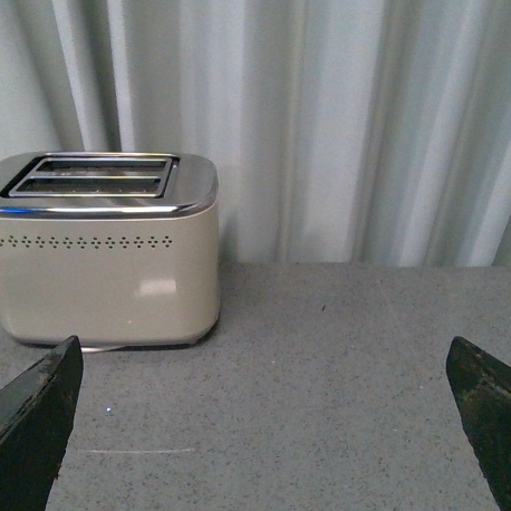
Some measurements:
Please estimate how far the toaster @ (x=98, y=242) lies ahead of the gripper tips along its pointing axis. No need to be exact. Tell me briefly.
It's 29 centimeters.
From the wrist camera view, is the toaster @ (x=98, y=242) on the gripper's left side?
Yes.
